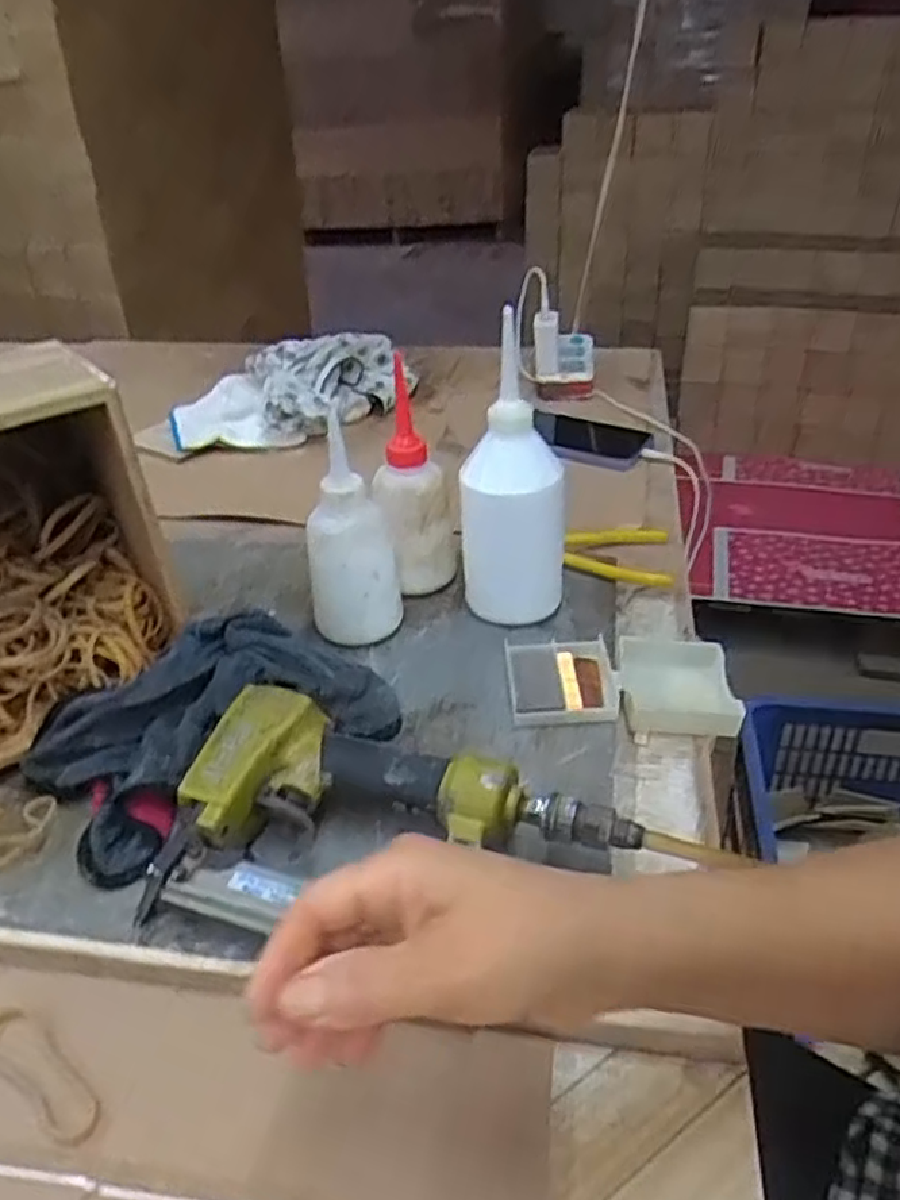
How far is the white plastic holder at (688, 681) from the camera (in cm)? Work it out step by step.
Endpoints: (622, 705), (744, 705)
True span: about 7.9 cm
Span in pixels = 744 - 622 = 122 px
Focal length: about 880 px
Distance = focal length * true span / span in pixels = 880 * 7.9 / 122 = 57.0 cm
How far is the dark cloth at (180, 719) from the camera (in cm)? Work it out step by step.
Endpoints: (78, 866), (393, 690)
True span: about 21.6 cm
Span in pixels = sqrt((393 - 78)^2 + (866 - 690)^2) = 361 px
Distance = focal length * true span / span in pixels = 880 * 21.6 / 361 = 52.7 cm
